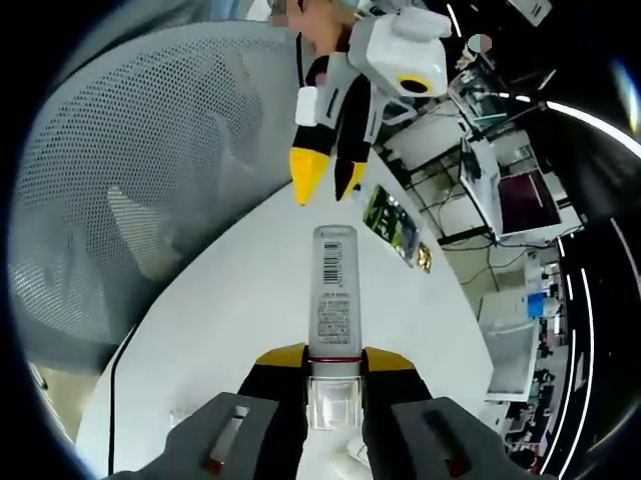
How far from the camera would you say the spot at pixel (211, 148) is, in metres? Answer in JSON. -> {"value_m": 0.171}
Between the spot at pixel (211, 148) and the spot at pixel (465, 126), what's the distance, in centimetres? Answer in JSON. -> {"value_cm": 168.7}
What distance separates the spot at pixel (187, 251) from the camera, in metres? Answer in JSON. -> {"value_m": 0.222}
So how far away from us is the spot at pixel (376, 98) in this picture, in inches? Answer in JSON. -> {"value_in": 6.2}
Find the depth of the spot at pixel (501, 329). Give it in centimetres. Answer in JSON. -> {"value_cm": 87.6}
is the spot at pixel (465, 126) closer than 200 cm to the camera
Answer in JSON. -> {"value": true}
